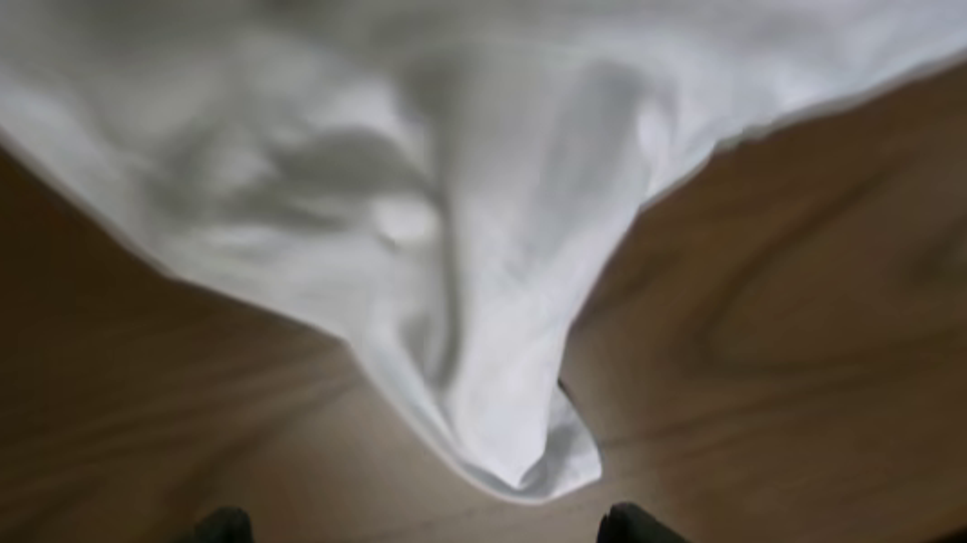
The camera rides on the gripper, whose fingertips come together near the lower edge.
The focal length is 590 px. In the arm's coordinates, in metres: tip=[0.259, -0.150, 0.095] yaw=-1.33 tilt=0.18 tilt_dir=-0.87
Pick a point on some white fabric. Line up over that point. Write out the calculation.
White fabric: at (381, 163)
Spot straight below the gripper: (377, 314)
Offset right in the picture ≈ 0.002 m
Offset up in the picture ≈ 0.047 m
Picture right, in the arm's axes = (cos(yaw), sin(yaw)) = (cos(-1.33), sin(-1.33)) = (0.238, -0.971)
Picture up, in the arm's axes = (-sin(yaw), cos(yaw)) = (0.971, 0.238)
Move = offset right · picture right + offset up · picture up = 0.002 · (0.238, -0.971) + 0.047 · (0.971, 0.238) = (0.046, 0.009) m
Goal = tip + move = (0.259, -0.150) + (0.046, 0.009) = (0.305, -0.141) m
Distance to move = √(0.046² + 0.009²) = 0.047 m
Lined up already (within 0.02 m)? 0.047 ≥ 0.02, so no
